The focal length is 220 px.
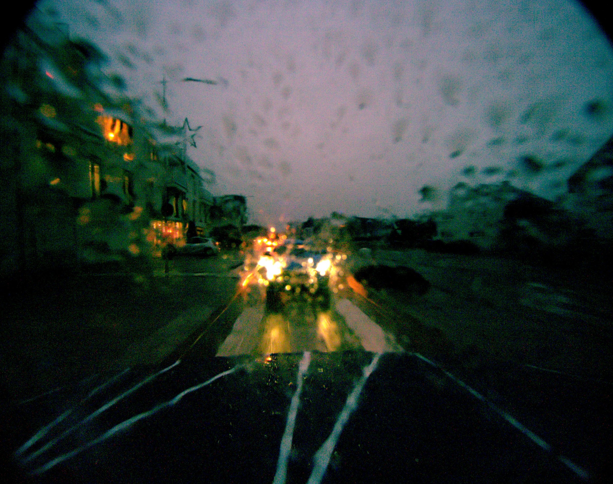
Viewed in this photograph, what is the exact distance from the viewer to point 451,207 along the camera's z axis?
33.5 meters

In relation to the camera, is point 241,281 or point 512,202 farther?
point 512,202

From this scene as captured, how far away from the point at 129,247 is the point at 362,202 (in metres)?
15.3

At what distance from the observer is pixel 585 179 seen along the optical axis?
66.5 feet

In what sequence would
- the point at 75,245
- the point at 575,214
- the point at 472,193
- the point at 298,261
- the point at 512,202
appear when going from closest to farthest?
the point at 298,261 < the point at 75,245 < the point at 575,214 < the point at 512,202 < the point at 472,193

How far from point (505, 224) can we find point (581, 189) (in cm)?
705

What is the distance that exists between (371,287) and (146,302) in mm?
6180

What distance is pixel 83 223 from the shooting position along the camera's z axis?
35.4 ft

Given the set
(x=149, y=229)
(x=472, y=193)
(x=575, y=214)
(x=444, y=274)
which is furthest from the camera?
(x=472, y=193)

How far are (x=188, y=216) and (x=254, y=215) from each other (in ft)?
95.4

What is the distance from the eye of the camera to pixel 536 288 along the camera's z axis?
6.44m

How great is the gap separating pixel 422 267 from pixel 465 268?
186 centimetres

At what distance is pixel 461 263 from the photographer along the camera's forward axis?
11986 mm

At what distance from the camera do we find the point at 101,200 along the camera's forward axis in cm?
1219

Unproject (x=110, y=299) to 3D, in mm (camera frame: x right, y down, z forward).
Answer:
(-5191, 1442, 5660)

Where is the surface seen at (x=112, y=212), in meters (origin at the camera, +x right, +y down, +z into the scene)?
(-9.65, -1.58, 10.66)

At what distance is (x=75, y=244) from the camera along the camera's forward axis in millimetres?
8599

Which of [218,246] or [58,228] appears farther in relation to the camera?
[218,246]

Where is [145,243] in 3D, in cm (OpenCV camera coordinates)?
(-1207, -6, 1601)

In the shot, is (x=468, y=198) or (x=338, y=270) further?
(x=468, y=198)

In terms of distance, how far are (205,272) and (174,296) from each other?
415 centimetres

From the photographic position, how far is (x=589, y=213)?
2022cm

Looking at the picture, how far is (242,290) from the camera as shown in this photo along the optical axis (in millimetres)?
7071
